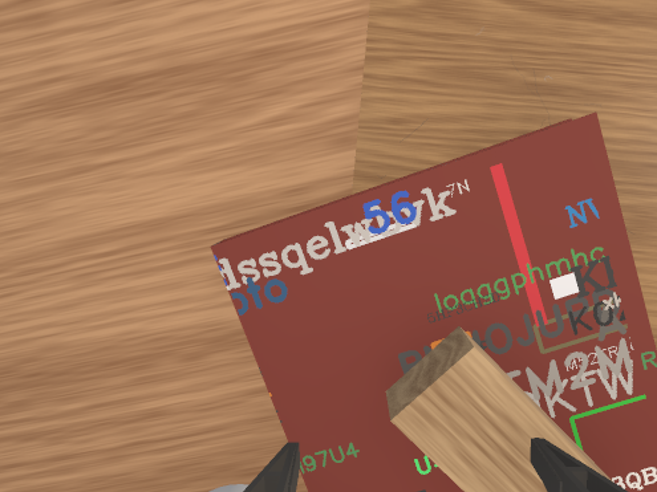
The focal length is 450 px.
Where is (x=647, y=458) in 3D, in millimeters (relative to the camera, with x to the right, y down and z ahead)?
(111, 74, 152)

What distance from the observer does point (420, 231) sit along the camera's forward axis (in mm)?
144

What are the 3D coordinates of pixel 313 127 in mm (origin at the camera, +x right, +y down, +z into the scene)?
(-5, -42, 158)

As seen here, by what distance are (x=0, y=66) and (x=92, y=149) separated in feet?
0.14

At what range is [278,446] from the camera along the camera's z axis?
0.585 feet

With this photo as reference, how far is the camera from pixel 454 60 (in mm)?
150

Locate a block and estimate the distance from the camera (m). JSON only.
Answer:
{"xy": [486, 440], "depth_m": 0.134}

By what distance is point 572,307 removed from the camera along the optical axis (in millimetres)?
145

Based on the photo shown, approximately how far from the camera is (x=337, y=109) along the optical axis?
156 millimetres

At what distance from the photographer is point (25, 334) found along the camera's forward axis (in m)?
0.18

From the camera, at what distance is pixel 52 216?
16.8 centimetres

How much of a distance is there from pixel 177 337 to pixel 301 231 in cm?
6.9

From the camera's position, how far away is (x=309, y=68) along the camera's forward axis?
0.507 feet

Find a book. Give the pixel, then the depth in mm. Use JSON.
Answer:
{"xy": [426, 276], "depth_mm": 146}

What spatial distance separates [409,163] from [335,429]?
96 mm
